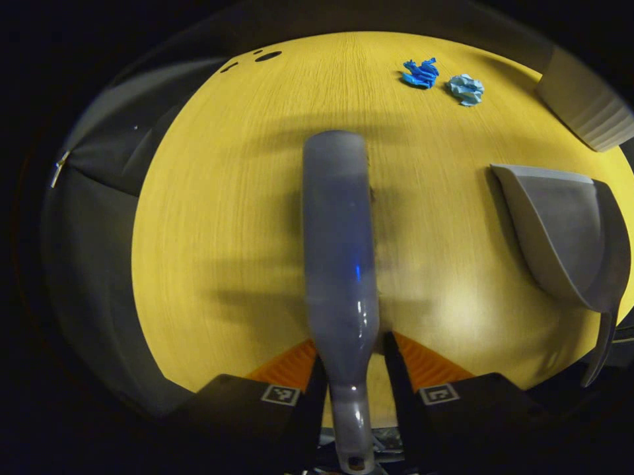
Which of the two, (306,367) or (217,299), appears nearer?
(306,367)

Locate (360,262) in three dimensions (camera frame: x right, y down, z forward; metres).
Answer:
(0.020, 0.013, 0.097)

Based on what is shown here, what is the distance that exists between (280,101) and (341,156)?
0.538 feet

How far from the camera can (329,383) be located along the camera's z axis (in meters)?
0.098

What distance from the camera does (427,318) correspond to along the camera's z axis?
13.1 cm

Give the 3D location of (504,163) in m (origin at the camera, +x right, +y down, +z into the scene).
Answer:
(0.172, -0.083, 0.128)

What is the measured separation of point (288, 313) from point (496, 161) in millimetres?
240

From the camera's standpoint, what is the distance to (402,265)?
141mm

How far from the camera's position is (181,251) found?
7.42 inches

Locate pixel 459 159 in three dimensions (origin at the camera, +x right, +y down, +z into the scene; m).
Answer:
(0.119, -0.079, 0.140)

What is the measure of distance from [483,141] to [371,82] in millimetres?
144

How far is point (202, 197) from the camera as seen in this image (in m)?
0.191

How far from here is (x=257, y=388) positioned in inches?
2.71

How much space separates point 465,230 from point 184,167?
0.297m

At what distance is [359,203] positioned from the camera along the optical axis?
0.332 ft

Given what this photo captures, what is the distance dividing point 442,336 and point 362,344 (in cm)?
8.3

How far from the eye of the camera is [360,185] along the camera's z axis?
0.103 metres

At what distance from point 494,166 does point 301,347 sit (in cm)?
22.4

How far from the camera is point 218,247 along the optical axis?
0.580 ft

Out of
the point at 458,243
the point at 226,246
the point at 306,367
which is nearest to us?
the point at 306,367

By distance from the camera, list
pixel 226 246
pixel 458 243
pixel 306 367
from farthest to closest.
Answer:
pixel 226 246 > pixel 458 243 > pixel 306 367

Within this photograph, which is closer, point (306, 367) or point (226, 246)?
point (306, 367)

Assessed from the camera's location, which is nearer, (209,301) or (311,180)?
(311,180)
